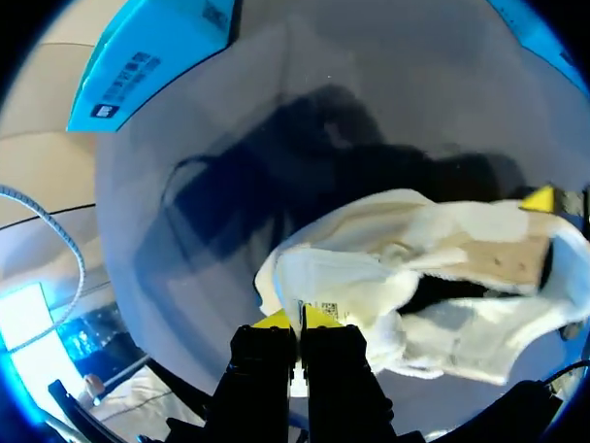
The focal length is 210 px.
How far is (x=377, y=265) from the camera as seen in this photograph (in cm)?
10.4

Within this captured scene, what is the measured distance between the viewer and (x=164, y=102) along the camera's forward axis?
0.231m

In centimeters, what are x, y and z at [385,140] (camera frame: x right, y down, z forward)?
(7.5, -6.8, 14.9)

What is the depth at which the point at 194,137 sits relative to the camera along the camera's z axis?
21.6cm

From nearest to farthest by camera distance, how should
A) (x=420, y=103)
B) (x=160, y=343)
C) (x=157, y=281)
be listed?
(x=420, y=103), (x=157, y=281), (x=160, y=343)

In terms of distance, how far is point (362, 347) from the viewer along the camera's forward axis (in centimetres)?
6.9

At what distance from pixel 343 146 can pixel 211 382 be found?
1.576 ft

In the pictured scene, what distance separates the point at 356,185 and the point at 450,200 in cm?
8.5

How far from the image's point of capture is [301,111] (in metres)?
0.169

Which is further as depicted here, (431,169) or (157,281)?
(157,281)

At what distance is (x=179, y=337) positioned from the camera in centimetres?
30.9

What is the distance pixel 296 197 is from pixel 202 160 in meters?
0.125

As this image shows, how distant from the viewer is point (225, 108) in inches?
7.69

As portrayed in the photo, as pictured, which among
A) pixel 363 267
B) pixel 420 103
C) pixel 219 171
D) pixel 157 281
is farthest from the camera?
pixel 157 281

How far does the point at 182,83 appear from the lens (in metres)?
0.214

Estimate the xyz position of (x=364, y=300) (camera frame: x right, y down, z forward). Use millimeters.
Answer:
(38, 43, 102)

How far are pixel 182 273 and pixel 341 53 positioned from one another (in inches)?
13.11

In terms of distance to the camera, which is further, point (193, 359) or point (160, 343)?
point (160, 343)

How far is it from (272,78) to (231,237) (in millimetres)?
175

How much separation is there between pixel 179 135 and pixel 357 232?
25.1cm

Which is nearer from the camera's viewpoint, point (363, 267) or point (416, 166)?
point (363, 267)

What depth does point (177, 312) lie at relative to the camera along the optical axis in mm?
288

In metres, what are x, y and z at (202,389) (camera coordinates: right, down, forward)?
(-0.231, 0.406, 0.338)
